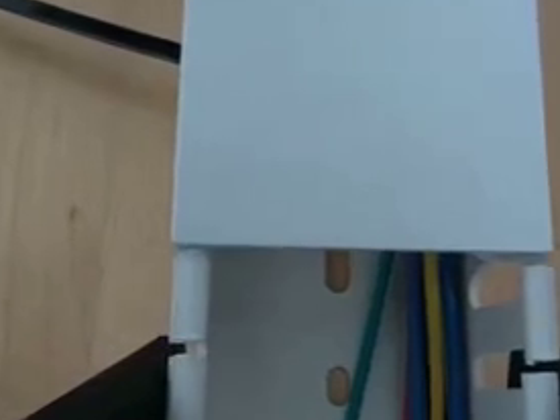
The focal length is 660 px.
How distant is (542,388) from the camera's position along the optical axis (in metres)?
0.09

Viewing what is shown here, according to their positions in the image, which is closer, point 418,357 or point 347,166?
point 347,166

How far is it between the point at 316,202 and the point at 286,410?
0.158 ft

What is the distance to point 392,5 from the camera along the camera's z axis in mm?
93

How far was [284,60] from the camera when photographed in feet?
0.30

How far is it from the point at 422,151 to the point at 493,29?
0.02 meters

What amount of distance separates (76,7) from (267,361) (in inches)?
3.49

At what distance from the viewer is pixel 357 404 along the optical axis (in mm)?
118

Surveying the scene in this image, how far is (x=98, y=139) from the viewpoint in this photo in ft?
0.46

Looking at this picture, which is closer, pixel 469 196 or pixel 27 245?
pixel 469 196

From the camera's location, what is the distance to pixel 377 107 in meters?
0.09

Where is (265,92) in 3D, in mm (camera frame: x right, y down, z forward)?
(-2, -16, 90)

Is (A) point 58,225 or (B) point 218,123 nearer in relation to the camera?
(B) point 218,123

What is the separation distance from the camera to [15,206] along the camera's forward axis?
0.447 feet

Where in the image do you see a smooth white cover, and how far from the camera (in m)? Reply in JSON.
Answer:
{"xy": [363, 62], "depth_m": 0.091}

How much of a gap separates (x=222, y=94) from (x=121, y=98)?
2.35 inches

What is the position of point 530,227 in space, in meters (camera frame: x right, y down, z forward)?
(0.033, 0.002, 0.087)

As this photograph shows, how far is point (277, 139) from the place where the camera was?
8.9cm
